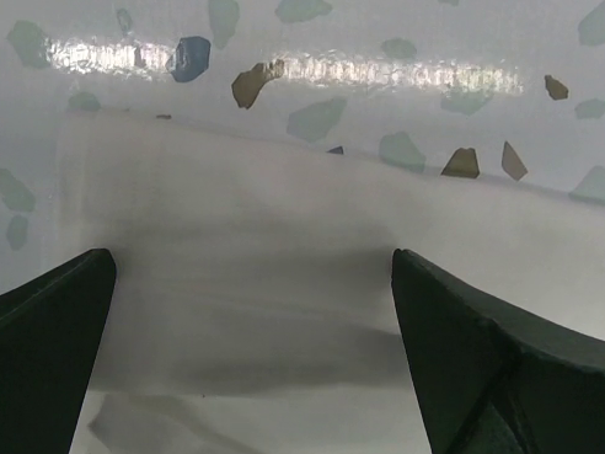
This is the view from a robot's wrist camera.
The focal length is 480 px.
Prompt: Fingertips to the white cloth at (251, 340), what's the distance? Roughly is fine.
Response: 3 cm

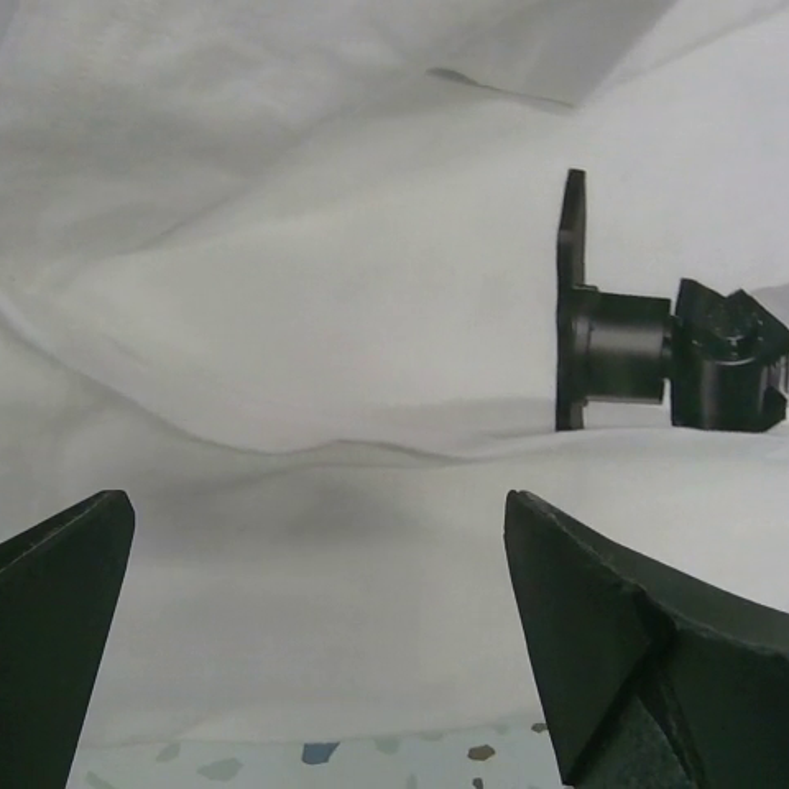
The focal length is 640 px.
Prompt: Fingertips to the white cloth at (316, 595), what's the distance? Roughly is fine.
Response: 8 cm

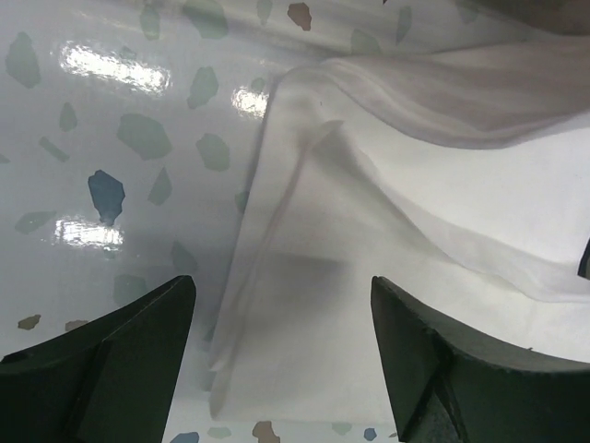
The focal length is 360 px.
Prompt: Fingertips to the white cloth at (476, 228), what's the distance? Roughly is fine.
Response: 11 cm

